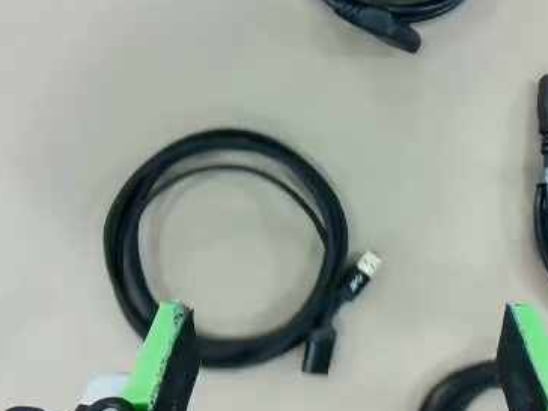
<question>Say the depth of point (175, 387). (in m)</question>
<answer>0.117 m.</answer>
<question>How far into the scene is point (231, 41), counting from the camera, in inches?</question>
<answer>13.9 in.</answer>
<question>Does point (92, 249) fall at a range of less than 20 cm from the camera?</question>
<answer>No.</answer>
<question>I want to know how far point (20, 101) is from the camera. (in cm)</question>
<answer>35.2 cm.</answer>
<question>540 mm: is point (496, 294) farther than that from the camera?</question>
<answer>No.</answer>
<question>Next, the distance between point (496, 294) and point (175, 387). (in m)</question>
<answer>0.283 m.</answer>
